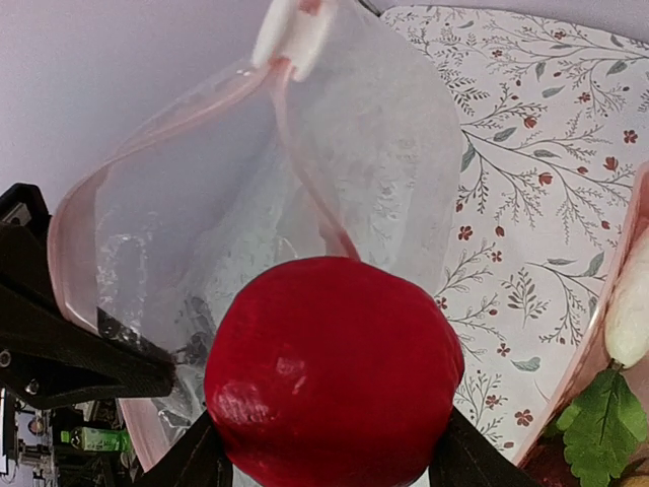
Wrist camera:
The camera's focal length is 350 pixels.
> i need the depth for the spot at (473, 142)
372mm
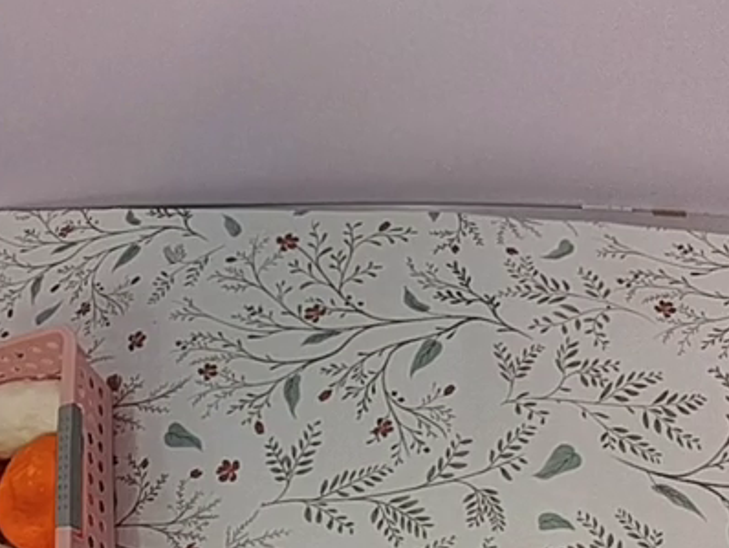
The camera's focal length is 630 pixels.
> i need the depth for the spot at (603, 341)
413mm
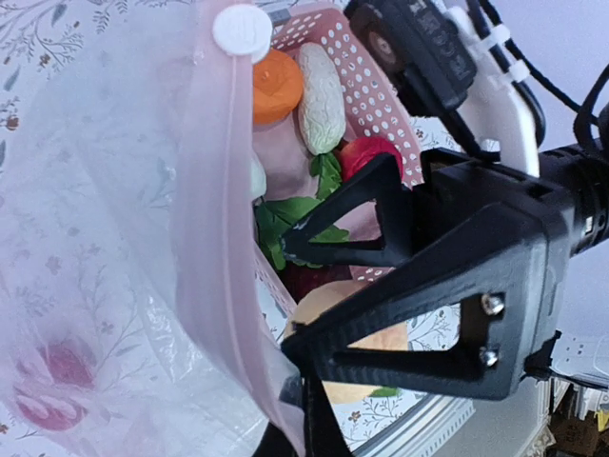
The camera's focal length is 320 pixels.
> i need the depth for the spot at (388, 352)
98mm
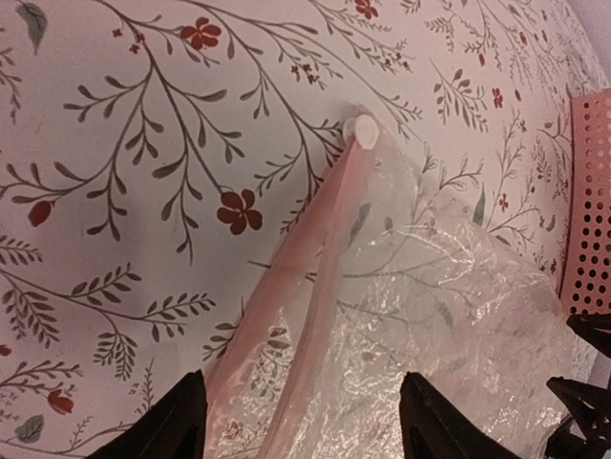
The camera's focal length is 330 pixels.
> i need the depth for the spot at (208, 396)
128mm
